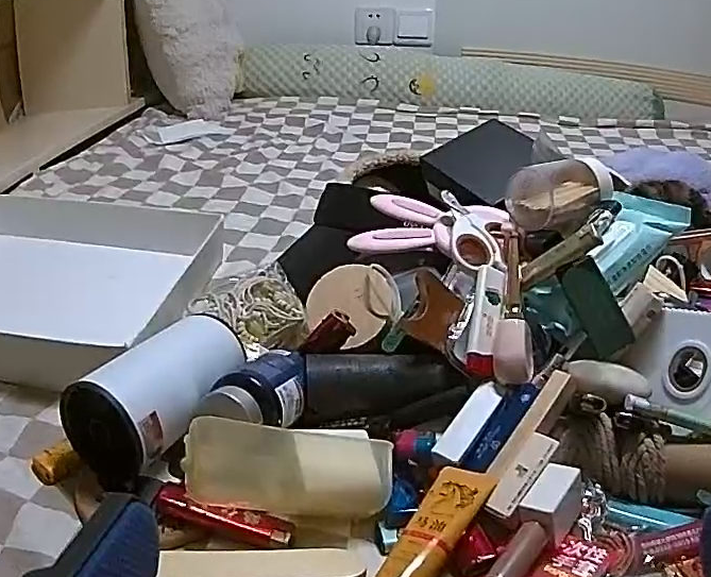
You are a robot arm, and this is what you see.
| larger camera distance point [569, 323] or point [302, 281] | point [302, 281] |
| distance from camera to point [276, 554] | 31.7 cm |
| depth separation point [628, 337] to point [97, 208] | 26.1 cm |
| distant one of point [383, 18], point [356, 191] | point [383, 18] |
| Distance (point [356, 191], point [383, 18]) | 89.4 cm |
